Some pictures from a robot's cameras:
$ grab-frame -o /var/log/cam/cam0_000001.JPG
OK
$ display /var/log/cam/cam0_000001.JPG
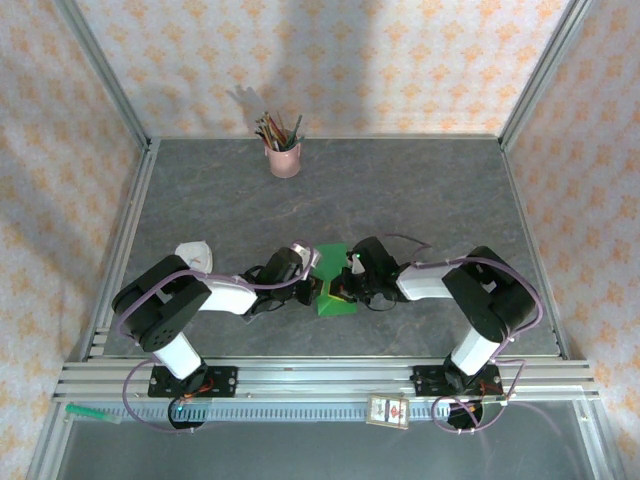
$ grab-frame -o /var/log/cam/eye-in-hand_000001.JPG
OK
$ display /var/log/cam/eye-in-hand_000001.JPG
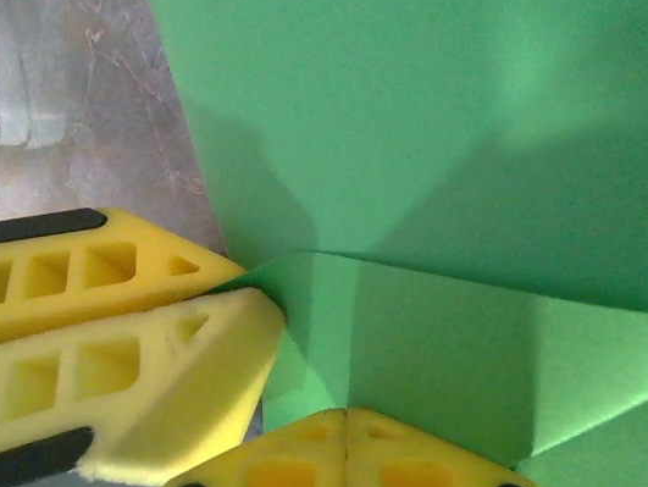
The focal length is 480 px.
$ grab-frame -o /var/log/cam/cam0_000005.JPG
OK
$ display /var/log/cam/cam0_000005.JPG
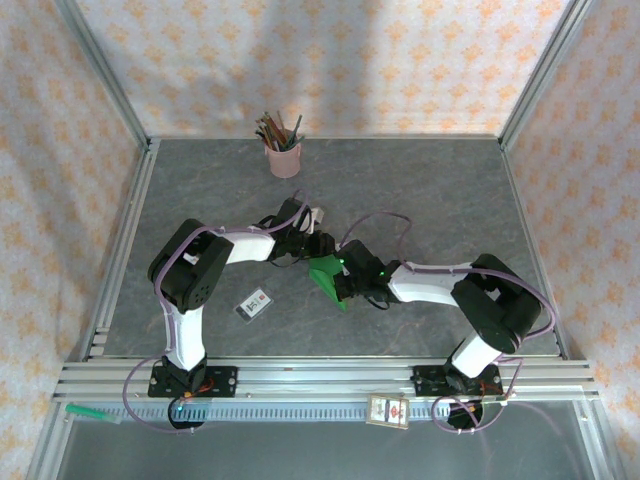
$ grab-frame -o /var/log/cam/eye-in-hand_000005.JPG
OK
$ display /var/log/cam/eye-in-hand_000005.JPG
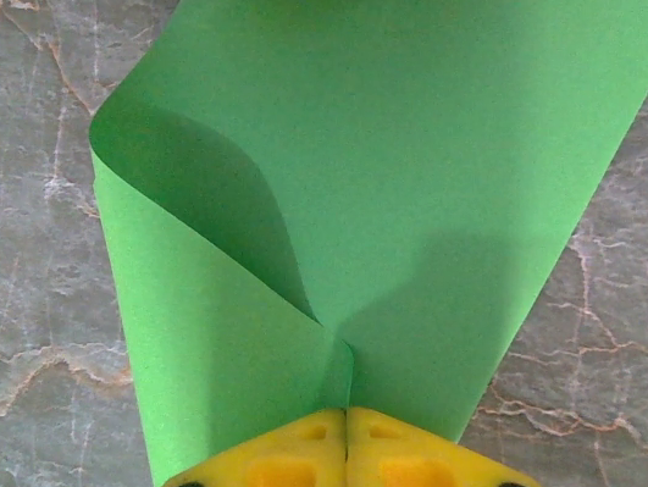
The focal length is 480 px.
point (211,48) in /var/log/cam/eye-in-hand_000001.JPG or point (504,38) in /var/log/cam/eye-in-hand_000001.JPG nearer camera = point (504,38) in /var/log/cam/eye-in-hand_000001.JPG
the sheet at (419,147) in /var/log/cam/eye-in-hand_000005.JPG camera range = 9 cm
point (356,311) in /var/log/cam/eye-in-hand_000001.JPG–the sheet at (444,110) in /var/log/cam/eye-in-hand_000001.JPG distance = 4 cm
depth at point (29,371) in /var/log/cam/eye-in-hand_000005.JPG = 12 cm
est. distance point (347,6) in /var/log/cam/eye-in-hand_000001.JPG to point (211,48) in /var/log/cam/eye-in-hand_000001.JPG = 4 cm
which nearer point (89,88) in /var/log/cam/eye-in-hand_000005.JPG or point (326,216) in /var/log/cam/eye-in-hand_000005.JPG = point (326,216) in /var/log/cam/eye-in-hand_000005.JPG
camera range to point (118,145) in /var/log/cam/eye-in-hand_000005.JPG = 11 cm
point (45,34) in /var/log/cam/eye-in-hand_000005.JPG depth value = 12 cm
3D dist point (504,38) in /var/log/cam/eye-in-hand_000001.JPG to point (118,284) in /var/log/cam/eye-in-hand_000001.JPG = 8 cm
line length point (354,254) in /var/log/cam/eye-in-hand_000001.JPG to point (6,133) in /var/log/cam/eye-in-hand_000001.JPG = 29 cm
